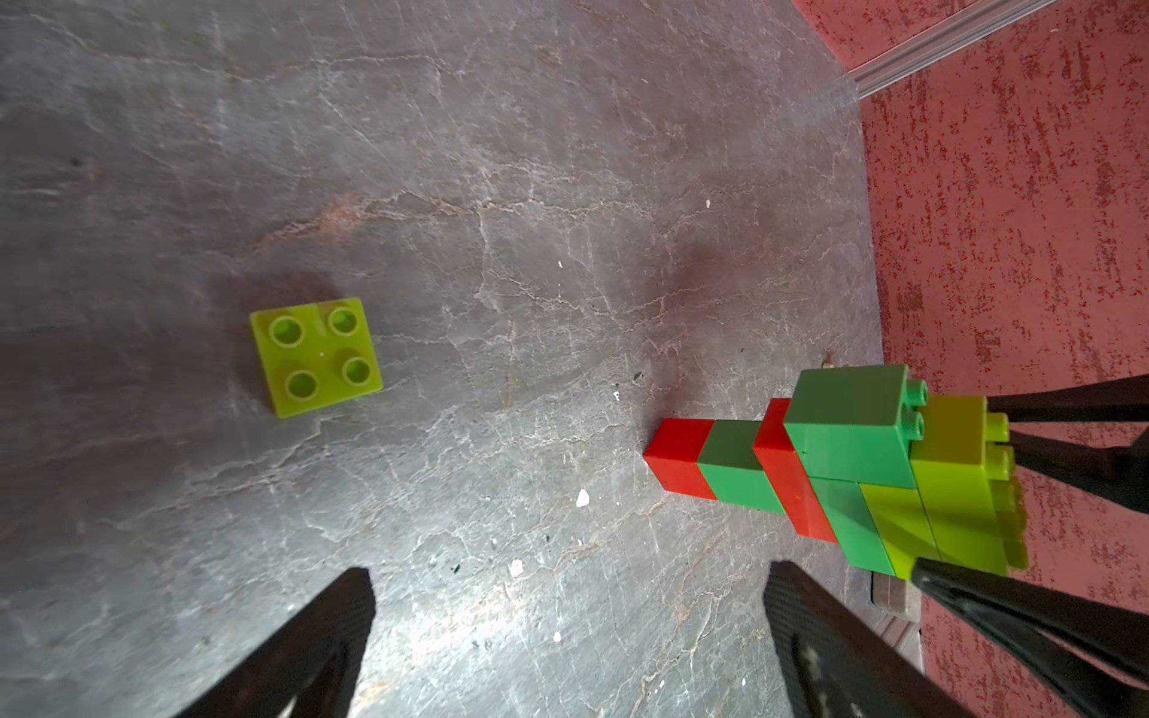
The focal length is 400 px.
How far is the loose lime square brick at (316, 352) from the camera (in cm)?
12.3
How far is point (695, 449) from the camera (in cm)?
23.3
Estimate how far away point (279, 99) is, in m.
0.147
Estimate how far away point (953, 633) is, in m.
0.578
